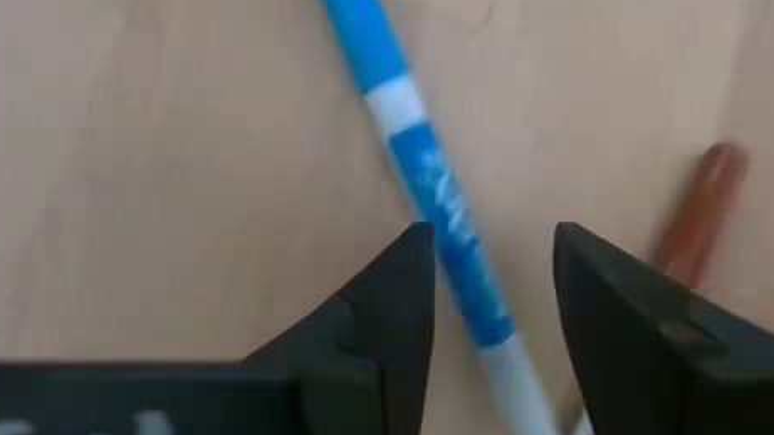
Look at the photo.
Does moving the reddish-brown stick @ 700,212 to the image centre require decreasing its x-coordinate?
yes

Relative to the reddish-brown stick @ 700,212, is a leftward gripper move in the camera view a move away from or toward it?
away from

